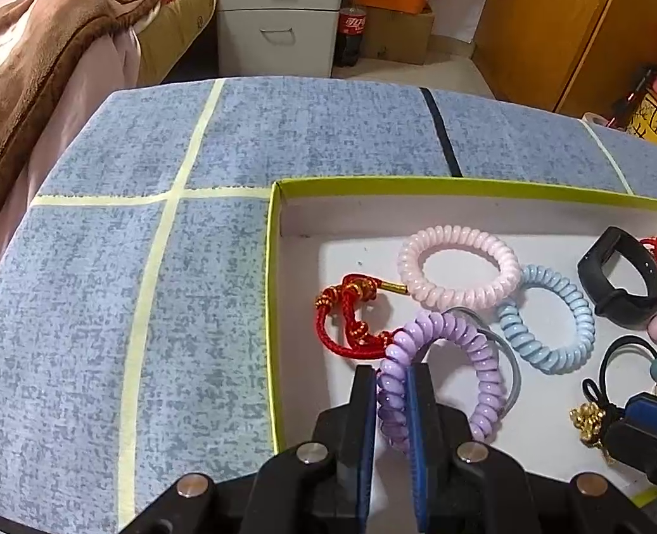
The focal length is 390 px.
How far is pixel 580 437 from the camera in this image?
0.127 meters

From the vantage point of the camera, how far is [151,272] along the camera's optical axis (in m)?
0.164

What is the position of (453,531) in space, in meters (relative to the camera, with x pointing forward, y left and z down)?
(0.062, -0.023, 0.053)

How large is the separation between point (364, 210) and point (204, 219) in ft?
0.257

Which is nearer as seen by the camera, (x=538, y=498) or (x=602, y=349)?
(x=538, y=498)

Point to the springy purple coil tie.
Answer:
(446,372)

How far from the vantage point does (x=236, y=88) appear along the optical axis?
25.7cm

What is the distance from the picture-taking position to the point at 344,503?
0.069 metres

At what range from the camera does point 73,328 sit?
14.5cm

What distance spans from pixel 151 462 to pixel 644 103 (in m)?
1.220

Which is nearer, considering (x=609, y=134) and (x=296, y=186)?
(x=296, y=186)

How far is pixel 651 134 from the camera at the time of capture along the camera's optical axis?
72.6 centimetres

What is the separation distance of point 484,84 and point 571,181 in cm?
141.0

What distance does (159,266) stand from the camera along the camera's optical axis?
16.6 cm

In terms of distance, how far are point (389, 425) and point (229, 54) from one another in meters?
1.296

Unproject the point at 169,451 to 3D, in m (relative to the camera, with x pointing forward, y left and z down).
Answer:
(0.121, 0.059, 0.065)

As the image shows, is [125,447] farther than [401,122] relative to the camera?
No

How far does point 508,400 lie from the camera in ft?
0.451
